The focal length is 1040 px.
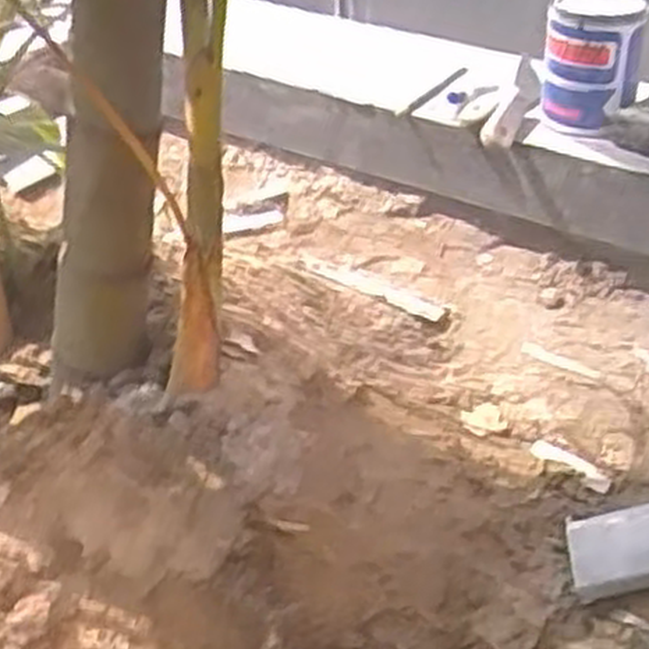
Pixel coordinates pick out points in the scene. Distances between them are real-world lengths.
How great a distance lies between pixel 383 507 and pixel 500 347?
1.105 ft

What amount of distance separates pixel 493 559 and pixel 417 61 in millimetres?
828

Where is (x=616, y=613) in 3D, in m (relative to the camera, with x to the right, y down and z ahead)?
(0.228, 0.226, 0.795)

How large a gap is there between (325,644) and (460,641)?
11.5 cm

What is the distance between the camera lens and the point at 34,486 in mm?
704

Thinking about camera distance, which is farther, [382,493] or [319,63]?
[319,63]

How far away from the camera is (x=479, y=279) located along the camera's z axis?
1190 millimetres

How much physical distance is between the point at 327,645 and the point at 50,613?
18.5cm

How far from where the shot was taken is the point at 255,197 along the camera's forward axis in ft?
4.50

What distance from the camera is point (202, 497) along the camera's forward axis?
0.72 metres

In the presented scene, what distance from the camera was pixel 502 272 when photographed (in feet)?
3.90

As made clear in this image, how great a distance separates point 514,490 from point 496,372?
0.597 feet

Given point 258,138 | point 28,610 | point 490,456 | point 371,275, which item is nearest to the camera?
point 28,610

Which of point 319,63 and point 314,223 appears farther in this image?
point 319,63

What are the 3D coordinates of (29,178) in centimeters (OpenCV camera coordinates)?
(-38.4, -18.9, 138.7)

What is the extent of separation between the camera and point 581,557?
0.83 metres

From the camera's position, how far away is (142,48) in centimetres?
70.5

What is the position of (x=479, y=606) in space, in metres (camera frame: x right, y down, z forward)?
(0.121, 0.219, 0.795)

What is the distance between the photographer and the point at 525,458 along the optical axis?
944mm

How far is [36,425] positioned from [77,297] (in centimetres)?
9.8

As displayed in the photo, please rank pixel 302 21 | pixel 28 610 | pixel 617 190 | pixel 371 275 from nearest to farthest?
1. pixel 28 610
2. pixel 617 190
3. pixel 371 275
4. pixel 302 21

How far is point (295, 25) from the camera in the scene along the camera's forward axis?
5.074ft
